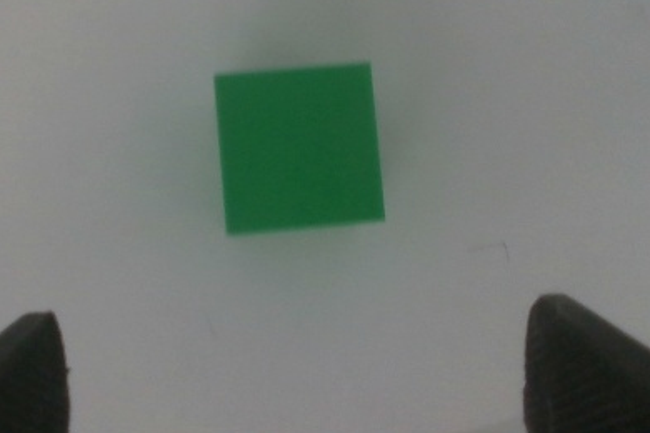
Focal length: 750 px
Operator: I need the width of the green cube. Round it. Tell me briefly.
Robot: 0.05 m, roughly.
